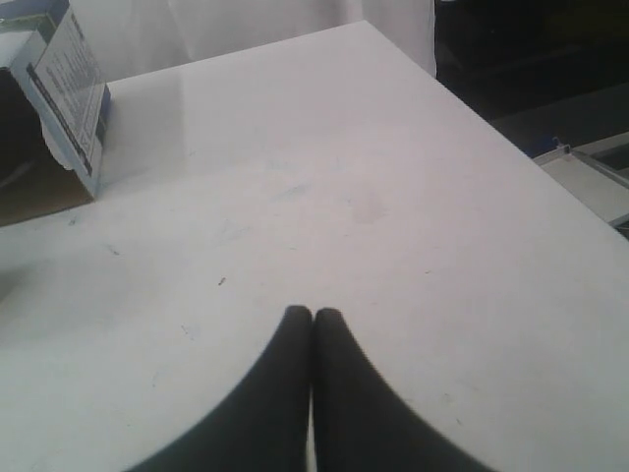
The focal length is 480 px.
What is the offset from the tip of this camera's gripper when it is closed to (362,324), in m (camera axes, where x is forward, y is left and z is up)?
(0.179, -0.031, -0.035)

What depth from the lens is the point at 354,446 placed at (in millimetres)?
64

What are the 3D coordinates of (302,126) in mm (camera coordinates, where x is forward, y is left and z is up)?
(497, 11, 92)

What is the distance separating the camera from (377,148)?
0.44 metres

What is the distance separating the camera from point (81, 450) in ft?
0.87

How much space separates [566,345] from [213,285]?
0.732 feet

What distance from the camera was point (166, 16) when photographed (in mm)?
712

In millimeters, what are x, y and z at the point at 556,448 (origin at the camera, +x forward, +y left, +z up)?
(228, -114, -109)

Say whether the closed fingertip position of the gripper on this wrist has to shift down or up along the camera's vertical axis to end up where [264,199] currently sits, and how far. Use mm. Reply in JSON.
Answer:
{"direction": "up", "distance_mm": 46}

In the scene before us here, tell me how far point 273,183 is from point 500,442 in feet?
0.88

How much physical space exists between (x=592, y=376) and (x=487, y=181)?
0.563ft

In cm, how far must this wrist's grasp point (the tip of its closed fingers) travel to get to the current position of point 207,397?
18.1

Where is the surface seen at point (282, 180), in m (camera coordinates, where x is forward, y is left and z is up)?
(0.428, 0.027, 0.031)

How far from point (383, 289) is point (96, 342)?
0.627 ft

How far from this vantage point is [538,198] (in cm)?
36.1

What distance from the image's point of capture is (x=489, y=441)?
0.24 meters

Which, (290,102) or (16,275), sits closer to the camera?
(16,275)

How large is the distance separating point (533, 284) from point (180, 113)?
42.0 centimetres

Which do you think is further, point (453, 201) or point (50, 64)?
point (50, 64)

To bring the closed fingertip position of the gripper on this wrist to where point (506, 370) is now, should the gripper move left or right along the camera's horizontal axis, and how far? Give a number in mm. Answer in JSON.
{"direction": "right", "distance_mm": 104}

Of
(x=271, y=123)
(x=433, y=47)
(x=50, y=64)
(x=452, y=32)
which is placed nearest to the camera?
(x=50, y=64)

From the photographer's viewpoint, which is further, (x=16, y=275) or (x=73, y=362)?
(x=16, y=275)

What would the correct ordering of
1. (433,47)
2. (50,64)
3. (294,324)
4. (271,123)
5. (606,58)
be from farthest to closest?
(606,58)
(433,47)
(271,123)
(50,64)
(294,324)

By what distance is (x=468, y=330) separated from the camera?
0.931ft

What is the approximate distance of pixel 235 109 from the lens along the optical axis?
54.9 centimetres

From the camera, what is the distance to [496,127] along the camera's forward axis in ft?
5.37

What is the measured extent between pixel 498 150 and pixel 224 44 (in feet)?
1.64
